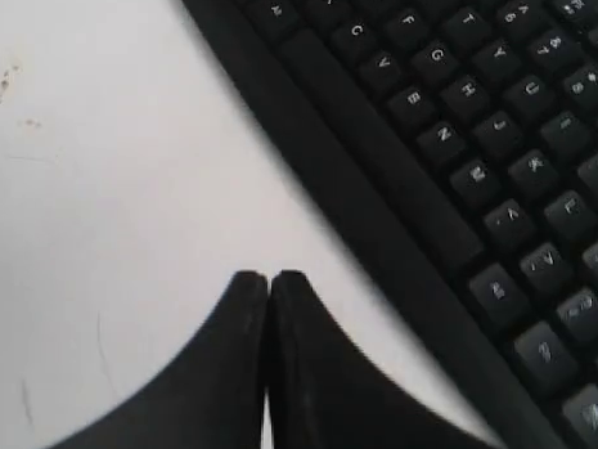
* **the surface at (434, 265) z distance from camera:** 235 millimetres
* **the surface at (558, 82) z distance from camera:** 246 millimetres
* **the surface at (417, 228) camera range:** 238 millimetres
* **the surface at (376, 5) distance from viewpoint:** 259 millimetres
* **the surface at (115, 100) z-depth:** 274 millimetres
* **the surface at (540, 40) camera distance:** 250 millimetres
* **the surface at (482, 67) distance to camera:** 249 millimetres
